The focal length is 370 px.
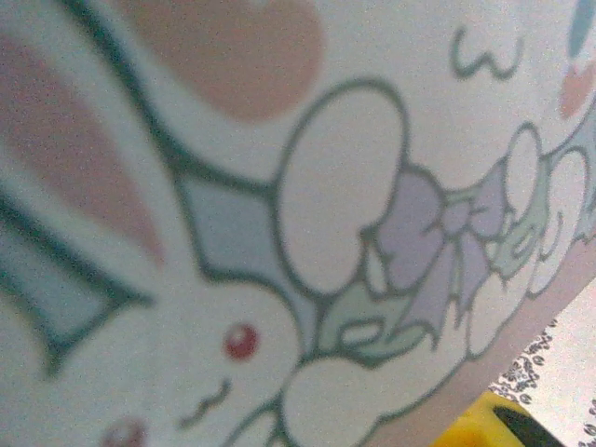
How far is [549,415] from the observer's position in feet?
1.688

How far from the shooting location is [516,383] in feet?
1.786

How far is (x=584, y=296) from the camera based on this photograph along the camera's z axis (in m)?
0.531

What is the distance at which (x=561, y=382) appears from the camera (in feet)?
1.697

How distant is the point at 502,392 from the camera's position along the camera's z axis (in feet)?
1.809

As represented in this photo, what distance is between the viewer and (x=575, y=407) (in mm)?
503
